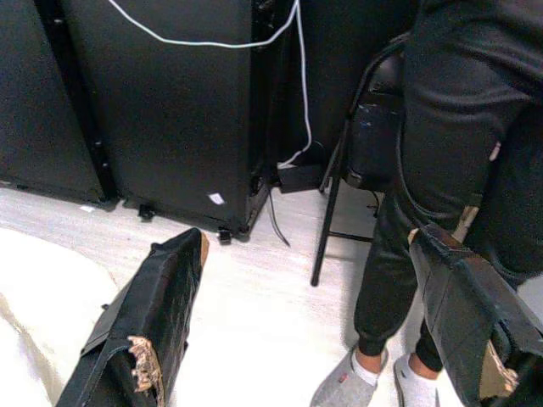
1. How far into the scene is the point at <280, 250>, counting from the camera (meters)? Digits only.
1.071
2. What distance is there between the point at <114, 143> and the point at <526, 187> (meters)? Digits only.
0.926
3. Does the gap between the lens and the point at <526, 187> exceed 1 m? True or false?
False.
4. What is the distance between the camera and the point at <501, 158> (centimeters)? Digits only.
50.8
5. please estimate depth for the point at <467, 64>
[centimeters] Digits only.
41.9
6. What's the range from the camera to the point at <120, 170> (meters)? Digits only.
1.011
